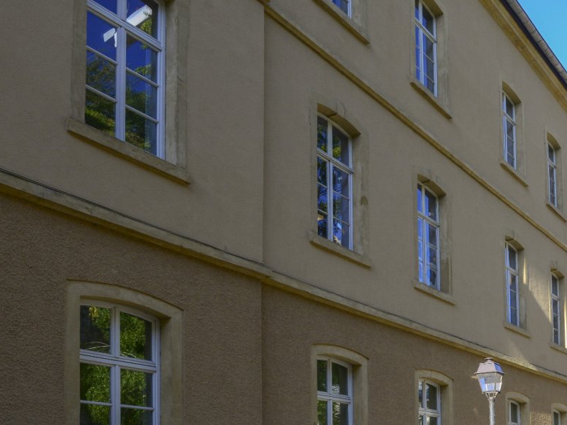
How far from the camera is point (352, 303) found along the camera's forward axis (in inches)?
580

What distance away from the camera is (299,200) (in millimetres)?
13990

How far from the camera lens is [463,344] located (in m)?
18.7

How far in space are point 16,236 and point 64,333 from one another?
1.04m

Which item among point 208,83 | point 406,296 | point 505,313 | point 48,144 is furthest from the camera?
point 505,313

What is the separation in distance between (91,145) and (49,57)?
0.93m

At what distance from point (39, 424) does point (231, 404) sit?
2953 millimetres

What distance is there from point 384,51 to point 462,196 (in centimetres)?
411

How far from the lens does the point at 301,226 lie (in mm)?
13949

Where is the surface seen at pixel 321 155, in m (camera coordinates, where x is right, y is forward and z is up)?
(0.57, 14.95, 0.83)

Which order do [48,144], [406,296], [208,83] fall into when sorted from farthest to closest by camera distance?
[406,296] > [208,83] > [48,144]

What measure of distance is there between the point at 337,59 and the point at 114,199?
231 inches

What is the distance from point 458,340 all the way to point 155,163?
9277mm

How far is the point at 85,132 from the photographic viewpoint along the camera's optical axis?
10112mm

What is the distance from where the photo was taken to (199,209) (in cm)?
1168

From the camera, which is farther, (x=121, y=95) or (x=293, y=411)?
(x=293, y=411)

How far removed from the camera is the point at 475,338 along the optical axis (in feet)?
64.4

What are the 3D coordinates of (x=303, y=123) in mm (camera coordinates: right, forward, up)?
(281, 14329, 1249)

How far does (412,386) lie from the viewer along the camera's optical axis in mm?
16645

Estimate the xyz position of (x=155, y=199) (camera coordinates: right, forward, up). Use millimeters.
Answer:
(-1363, 11010, 135)

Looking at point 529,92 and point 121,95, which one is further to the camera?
point 529,92

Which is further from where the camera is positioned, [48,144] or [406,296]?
[406,296]

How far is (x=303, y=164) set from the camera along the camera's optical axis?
14.2 metres
